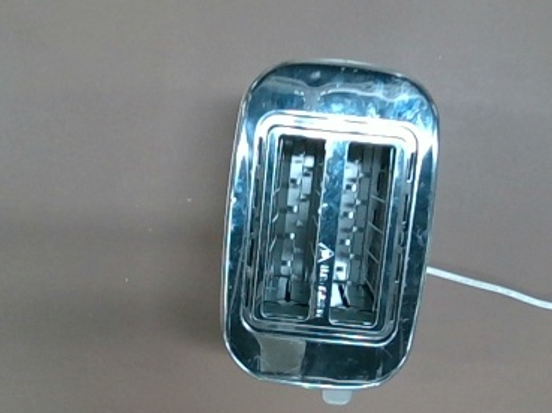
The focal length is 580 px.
Input: Pixel x=454, y=404 is how far from the camera?
Output: ~626 mm
Input: So how far away from us is pixel x=74, y=394 in this picture?
Output: ~641 mm
Input: In terms of depth, which comes first from the camera: pixel x=473, y=253 or pixel x=434, y=156?
Output: Pixel x=434, y=156
